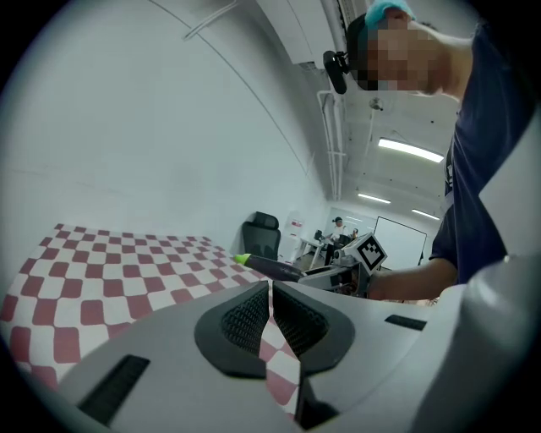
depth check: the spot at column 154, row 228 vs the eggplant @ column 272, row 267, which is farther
the spot at column 154, row 228
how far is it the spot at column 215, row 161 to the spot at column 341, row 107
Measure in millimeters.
approximately 2111 mm
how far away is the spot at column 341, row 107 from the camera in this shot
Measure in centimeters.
approximately 148.3 cm
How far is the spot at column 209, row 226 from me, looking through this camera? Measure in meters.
approximately 0.972 m
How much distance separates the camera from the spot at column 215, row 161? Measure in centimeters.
approximately 86.9 cm
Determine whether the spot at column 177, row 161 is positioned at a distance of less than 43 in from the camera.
yep
